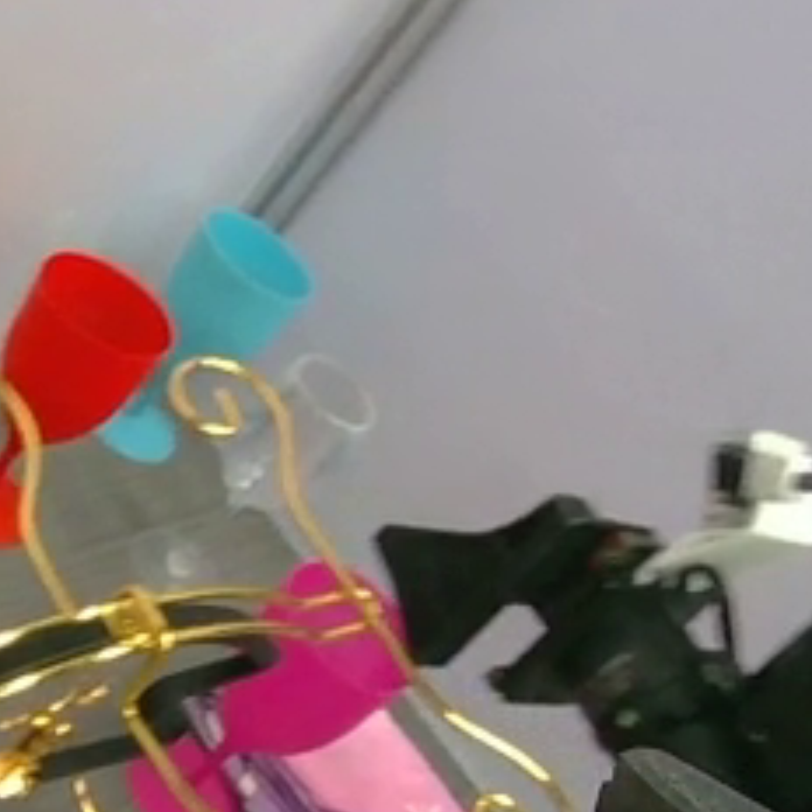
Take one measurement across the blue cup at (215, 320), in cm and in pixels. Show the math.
Physical size ≈ 18.7 cm
Opposite edges: (125, 457), (274, 233)
Size in pixels = √((274 − 125)² + (457 − 233)²) = 269 px
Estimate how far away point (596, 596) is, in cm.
55.8
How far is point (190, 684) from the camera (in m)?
0.48
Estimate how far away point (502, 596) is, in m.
0.56
